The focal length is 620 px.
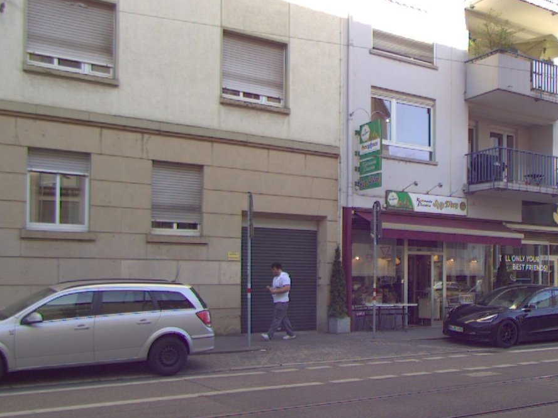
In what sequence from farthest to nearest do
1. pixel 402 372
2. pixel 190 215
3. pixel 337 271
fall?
1. pixel 337 271
2. pixel 190 215
3. pixel 402 372

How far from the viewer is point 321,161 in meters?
16.5

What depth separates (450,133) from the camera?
1866 cm

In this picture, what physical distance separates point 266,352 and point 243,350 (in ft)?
1.88

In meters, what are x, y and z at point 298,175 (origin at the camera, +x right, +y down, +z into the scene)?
(0.54, -0.82, 16.21)

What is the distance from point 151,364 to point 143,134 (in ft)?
19.2

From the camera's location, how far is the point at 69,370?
34.1 feet

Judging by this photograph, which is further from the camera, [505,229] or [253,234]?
[505,229]

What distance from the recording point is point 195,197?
15.2 m

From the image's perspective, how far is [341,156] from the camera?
1685 cm

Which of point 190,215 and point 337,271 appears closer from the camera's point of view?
point 190,215

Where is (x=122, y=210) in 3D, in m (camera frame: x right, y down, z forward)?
(-3.36, 0.07, 14.26)

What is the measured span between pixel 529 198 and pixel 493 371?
1217 cm

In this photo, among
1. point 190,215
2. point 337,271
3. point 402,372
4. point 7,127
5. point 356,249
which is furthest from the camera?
point 356,249

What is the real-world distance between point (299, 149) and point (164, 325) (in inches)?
280

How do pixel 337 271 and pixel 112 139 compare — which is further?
pixel 337 271

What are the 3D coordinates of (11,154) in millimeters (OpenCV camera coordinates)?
(-5276, -998, 13445)

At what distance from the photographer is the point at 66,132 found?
13.9 metres

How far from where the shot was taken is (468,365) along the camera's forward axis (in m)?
9.83

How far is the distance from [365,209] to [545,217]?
289 inches

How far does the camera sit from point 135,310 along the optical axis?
10.4 m

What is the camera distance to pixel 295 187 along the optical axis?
16.1 metres

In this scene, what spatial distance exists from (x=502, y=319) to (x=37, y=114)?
1109 centimetres
